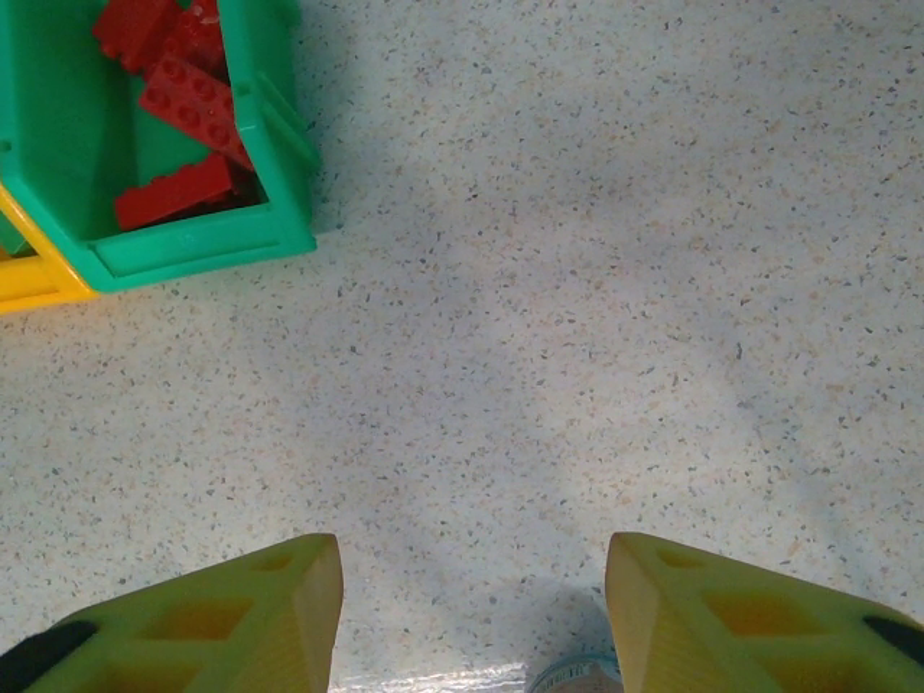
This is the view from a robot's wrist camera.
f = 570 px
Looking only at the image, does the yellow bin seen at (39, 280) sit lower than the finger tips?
No.
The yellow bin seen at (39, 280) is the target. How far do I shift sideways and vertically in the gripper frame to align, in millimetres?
217 mm left, 20 mm down.
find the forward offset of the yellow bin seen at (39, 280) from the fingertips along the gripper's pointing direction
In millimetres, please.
201 mm.
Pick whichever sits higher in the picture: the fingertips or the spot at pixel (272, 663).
The fingertips.
